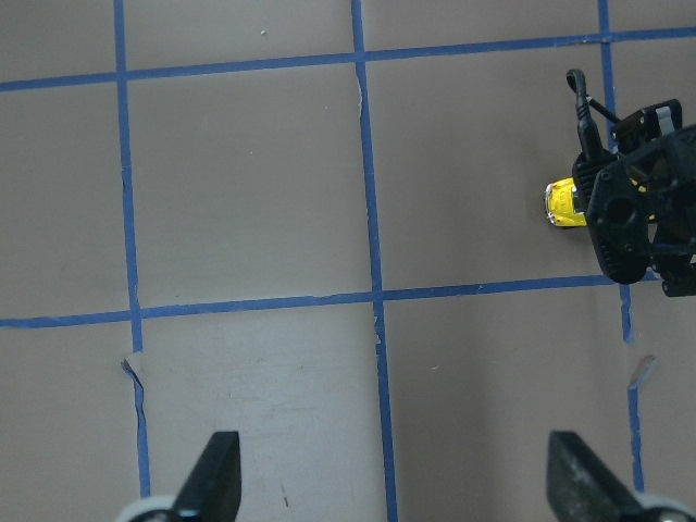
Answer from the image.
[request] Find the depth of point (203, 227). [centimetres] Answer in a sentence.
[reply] Point (203, 227) sits 50.4 cm from the camera.
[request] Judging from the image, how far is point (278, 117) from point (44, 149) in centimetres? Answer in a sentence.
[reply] The distance of point (278, 117) from point (44, 149) is about 24.1 cm.
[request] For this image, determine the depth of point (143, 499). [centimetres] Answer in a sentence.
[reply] From the viewpoint of this photo, point (143, 499) is 50.0 cm away.
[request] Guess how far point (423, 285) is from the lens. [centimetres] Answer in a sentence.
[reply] Point (423, 285) sits 49.9 cm from the camera.
